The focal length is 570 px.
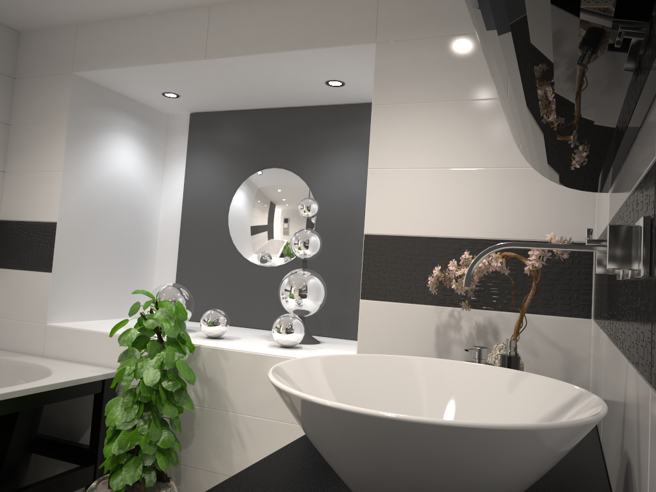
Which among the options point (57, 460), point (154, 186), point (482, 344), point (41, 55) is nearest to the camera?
point (482, 344)

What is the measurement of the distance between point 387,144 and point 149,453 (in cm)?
162

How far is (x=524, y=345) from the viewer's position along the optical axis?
7.02 feet

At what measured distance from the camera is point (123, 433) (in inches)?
91.3

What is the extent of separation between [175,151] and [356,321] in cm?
174

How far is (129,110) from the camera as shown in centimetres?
361

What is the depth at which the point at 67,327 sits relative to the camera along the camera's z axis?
3.02 meters

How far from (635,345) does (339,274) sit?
2.53 meters

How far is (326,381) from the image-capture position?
114cm

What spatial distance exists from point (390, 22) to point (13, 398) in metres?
2.22

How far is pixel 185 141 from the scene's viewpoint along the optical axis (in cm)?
388

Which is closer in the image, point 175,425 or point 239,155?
point 175,425

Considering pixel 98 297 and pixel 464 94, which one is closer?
pixel 464 94

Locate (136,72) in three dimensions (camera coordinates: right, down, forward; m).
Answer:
(-1.05, -0.85, 3.09)

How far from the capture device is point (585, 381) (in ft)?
6.72

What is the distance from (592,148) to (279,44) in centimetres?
194

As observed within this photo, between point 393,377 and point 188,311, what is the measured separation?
2.13 meters

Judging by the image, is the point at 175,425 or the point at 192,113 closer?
the point at 175,425

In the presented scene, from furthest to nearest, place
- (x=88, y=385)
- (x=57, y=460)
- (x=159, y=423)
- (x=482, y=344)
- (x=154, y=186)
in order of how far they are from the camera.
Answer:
(x=154, y=186), (x=57, y=460), (x=88, y=385), (x=159, y=423), (x=482, y=344)

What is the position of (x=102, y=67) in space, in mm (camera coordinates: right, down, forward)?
(-1232, -871, 3097)

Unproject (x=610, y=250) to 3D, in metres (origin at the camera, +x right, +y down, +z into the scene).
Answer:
(0.38, 0.03, 0.76)

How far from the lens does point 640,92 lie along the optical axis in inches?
27.7

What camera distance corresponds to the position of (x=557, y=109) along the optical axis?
0.85 m
